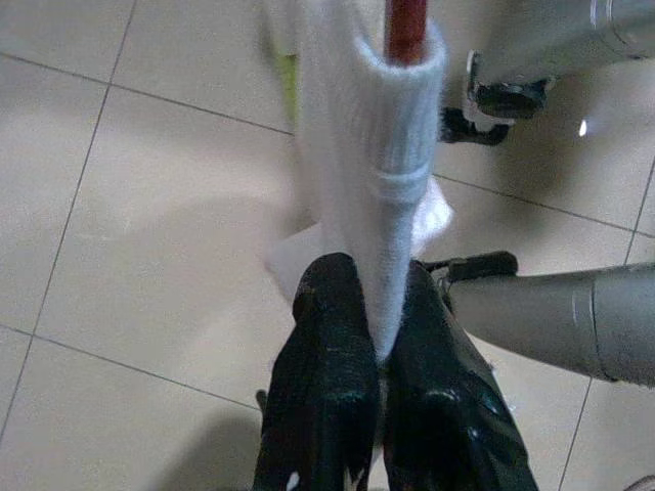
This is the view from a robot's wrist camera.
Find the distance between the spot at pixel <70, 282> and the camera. 0.822 m.
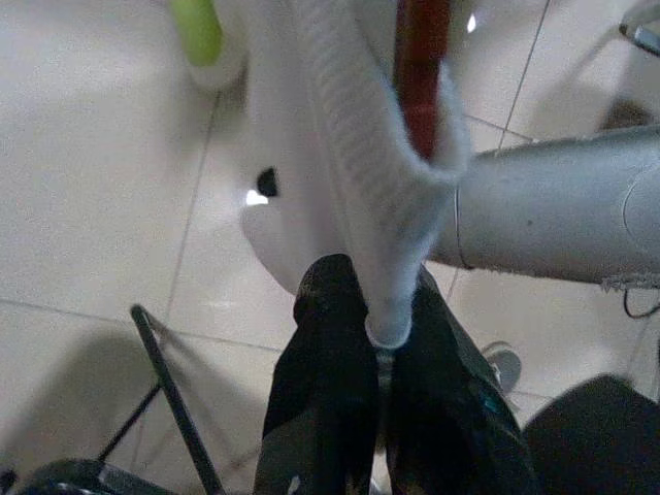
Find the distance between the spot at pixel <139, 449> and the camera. 0.784 m.
